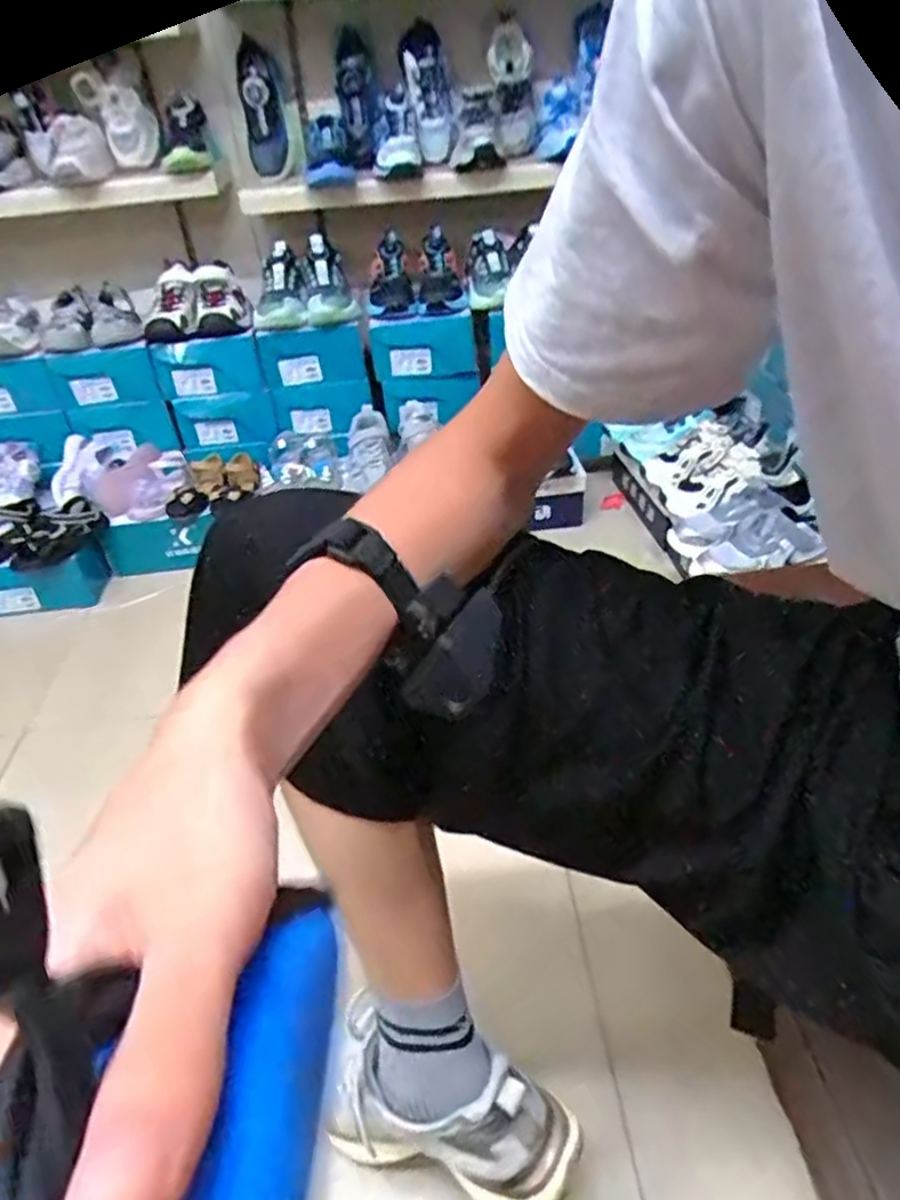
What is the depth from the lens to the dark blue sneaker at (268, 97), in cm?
130.9
